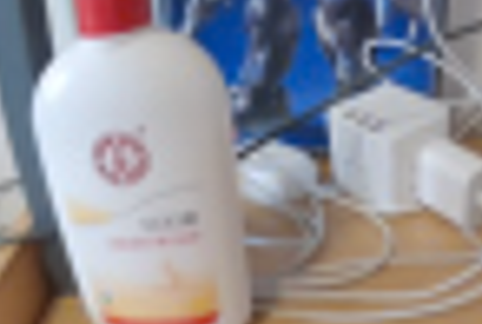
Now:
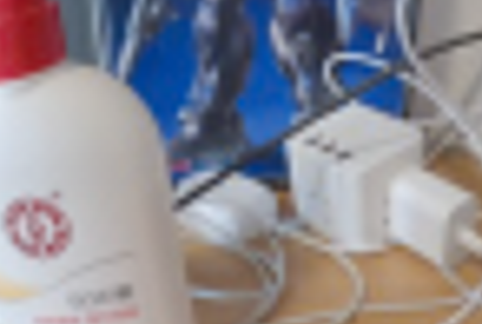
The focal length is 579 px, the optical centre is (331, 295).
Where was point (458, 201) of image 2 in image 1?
[477, 168]
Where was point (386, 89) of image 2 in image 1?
[414, 68]
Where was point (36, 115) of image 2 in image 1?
[126, 66]
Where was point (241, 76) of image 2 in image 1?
[286, 56]
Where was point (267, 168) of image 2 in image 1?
[308, 139]
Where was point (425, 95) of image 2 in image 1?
[451, 76]
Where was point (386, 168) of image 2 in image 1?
[414, 139]
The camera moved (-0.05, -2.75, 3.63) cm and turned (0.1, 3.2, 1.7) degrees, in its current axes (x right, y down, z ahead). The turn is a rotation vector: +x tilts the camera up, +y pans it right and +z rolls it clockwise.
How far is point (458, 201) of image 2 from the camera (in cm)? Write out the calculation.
In image 1: (477, 168)
Lens distortion: too large to triangulate
Depth ≈ 29.0 cm
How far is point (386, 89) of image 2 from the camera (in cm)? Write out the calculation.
In image 1: (414, 68)
Lens distortion: too large to triangulate
Depth ≈ 34.2 cm
